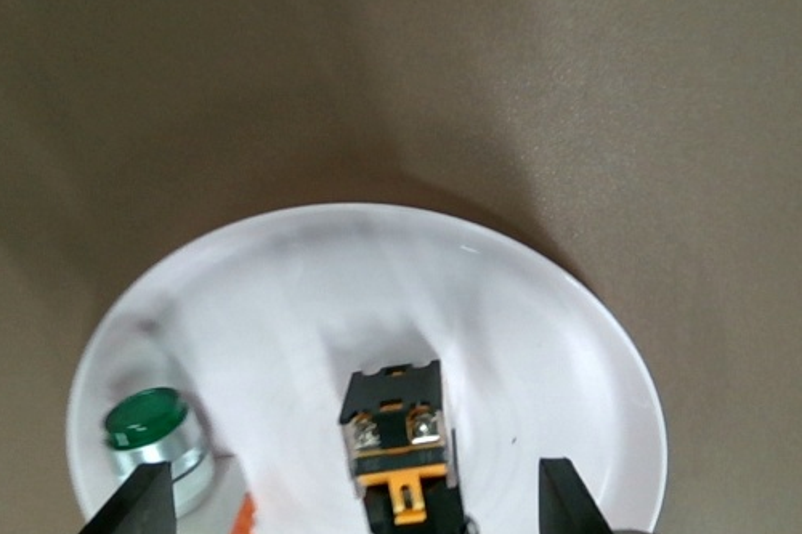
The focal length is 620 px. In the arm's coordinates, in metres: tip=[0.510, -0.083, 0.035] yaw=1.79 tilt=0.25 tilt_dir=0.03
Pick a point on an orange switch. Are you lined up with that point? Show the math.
Orange switch: pixel (401, 477)
Spot straight below the gripper: (358, 451)
Error right in the picture ≈ 0.012 m
Error up in the picture ≈ -0.007 m
Picture right, in the arm's axes = (cos(yaw), sin(yaw)) = (cos(1.79), sin(1.79)) = (-0.217, 0.976)
Picture up, in the arm's axes = (-sin(yaw), cos(yaw)) = (-0.976, -0.217)
Move = error right × picture right + error up × picture up = 0.012 × (-0.217, 0.976) + (-0.007) × (-0.976, -0.217) = (0.004, 0.013) m
Target = tip + move = (0.510, -0.083) + (0.004, 0.013) = (0.514, -0.070) m
Distance to move = √(0.004² + 0.013²) = 0.014 m
Lined up (within 0.02 m)? 0.014 < 0.02, so yes
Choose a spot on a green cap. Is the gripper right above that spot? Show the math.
Green cap: pixel (145, 424)
Spot straight below the gripper: (358, 451)
Error right in the picture ≈ -0.064 m
Error up in the picture ≈ 0.000 m
Picture right, in the arm's axes = (cos(yaw), sin(yaw)) = (cos(1.79), sin(1.79)) = (-0.217, 0.976)
Picture up, in the arm's axes = (-sin(yaw), cos(yaw)) = (-0.976, -0.217)
Move = error right × picture right + error up × picture up = -0.064 × (-0.217, 0.976) + 0.000 × (-0.976, -0.217) = (0.014, -0.062) m
Target = tip + move = (0.510, -0.083) + (0.014, -0.062) = (0.524, -0.145) m
Distance to move = √(0.014² + (-0.062)²) = 0.064 m
Lined up (within 0.02 m)? 0.064 ≥ 0.02, so no
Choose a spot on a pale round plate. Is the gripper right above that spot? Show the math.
Pale round plate: pixel (522, 323)
Spot straight below the gripper: (358, 451)
Error right in the picture ≈ 0.048 m
Error up in the picture ≈ 0.024 m
Picture right, in the arm's axes = (cos(yaw), sin(yaw)) = (cos(1.79), sin(1.79)) = (-0.217, 0.976)
Picture up, in the arm's axes = (-sin(yaw), cos(yaw)) = (-0.976, -0.217)
Move = error right × picture right + error up × picture up = 0.048 × (-0.217, 0.976) + 0.024 × (-0.976, -0.217) = (-0.034, 0.042) m
Target = tip + move = (0.510, -0.083) + (-0.034, 0.042) = (0.476, -0.041) m
Distance to move = √((-0.034)² + 0.042²) = 0.054 m
Lined up (within 0.02 m)? 0.054 ≥ 0.02, so no
